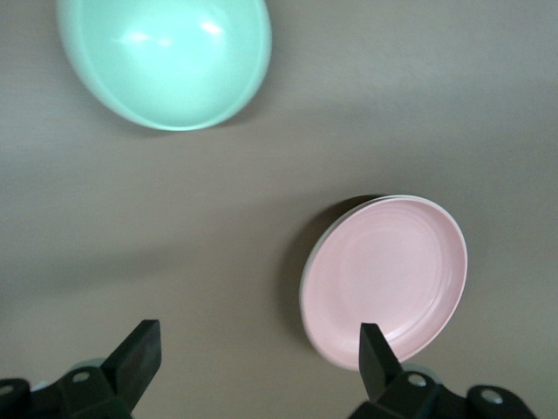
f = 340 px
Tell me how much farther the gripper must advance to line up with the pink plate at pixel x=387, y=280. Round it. 21 cm
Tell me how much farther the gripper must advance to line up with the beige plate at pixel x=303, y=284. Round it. 17 cm
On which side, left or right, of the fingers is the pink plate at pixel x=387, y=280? right
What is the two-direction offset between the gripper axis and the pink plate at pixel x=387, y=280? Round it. 13 cm to the right and 3 cm down
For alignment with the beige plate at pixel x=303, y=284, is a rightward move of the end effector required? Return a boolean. true
